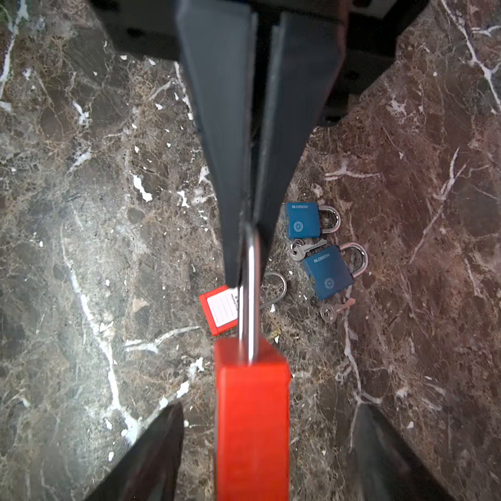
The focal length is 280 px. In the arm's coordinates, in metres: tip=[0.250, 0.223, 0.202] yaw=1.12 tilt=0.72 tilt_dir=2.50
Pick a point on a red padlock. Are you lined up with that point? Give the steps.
Red padlock: pixel (251, 369)
Going straight down, the gripper lands at: (263, 419)
Offset right in the picture ≈ -0.006 m
Offset up in the picture ≈ 0.017 m
Picture right, in the arm's axes = (cos(yaw), sin(yaw)) = (cos(1.12), sin(1.12)) = (0.436, 0.900)
Picture up, in the arm's axes = (-sin(yaw), cos(yaw)) = (-0.900, 0.436)
Move = offset right × picture right + offset up × picture up = -0.006 × (0.436, 0.900) + 0.017 × (-0.900, 0.436) = (-0.018, 0.002) m
New position = tip + move = (0.250, 0.223) + (-0.018, 0.002) = (0.232, 0.225) m
Distance to move = √((-0.018)² + 0.002²) = 0.018 m
Lined up (within 0.02 m)? 0.018 < 0.02, so yes
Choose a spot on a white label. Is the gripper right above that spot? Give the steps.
White label: pixel (224, 303)
Going straight down, the gripper lands at: (263, 419)
Offset right in the picture ≈ -0.009 m
Offset up in the picture ≈ 0.050 m
Picture right, in the arm's axes = (cos(yaw), sin(yaw)) = (cos(1.12), sin(1.12)) = (0.436, 0.900)
Picture up, in the arm's axes = (-sin(yaw), cos(yaw)) = (-0.900, 0.436)
Move = offset right × picture right + offset up × picture up = -0.009 × (0.436, 0.900) + 0.050 × (-0.900, 0.436) = (-0.049, 0.014) m
New position = tip + move = (0.250, 0.223) + (-0.049, 0.014) = (0.201, 0.237) m
Distance to move = √((-0.049)² + 0.014²) = 0.051 m
Lined up (within 0.02 m)? 0.051 ≥ 0.02, so no
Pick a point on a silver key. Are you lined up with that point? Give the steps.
Silver key: pixel (299, 247)
Going straight down, the gripper lands at: (263, 419)
Offset right in the picture ≈ 0.071 m
Offset up in the picture ≈ 0.109 m
Picture right, in the arm's axes = (cos(yaw), sin(yaw)) = (cos(1.12), sin(1.12)) = (0.436, 0.900)
Picture up, in the arm's axes = (-sin(yaw), cos(yaw)) = (-0.900, 0.436)
Move = offset right × picture right + offset up × picture up = 0.071 × (0.436, 0.900) + 0.109 × (-0.900, 0.436) = (-0.067, 0.111) m
New position = tip + move = (0.250, 0.223) + (-0.067, 0.111) = (0.183, 0.334) m
Distance to move = √((-0.067)² + 0.111²) = 0.130 m
Lined up (within 0.02 m)? 0.130 ≥ 0.02, so no
